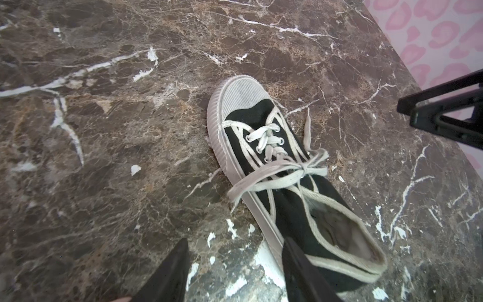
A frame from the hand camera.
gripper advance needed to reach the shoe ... 5 cm
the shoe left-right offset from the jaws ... 6 cm to the right
